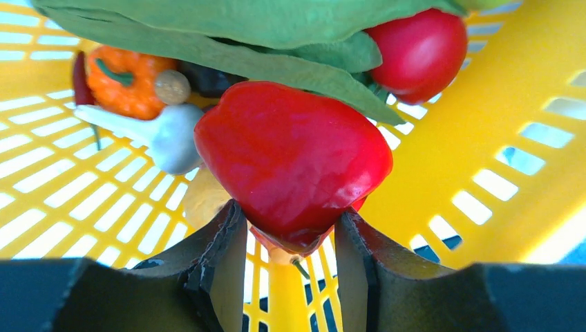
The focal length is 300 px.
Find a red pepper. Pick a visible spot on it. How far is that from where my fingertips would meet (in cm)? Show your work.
Where the fingertips would meet: pixel (291, 207), depth: about 14.9 cm
Red pepper: pixel (290, 155), depth: about 12.6 cm
Ahead = object depth - fingertip depth = 12.6 - 14.9 = -2.3 cm
Right of the fingertips: about 0.0 cm
Down from the fingertips: about -2.4 cm
Distance = sqrt(ahead^2 + right^2 + down^2) = sqrt((-2.3)^2 + 0.0^2 + (-2.4)^2) = 3.3 cm
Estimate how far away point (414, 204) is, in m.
0.19
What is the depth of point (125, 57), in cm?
23.9
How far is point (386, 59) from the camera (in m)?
0.19
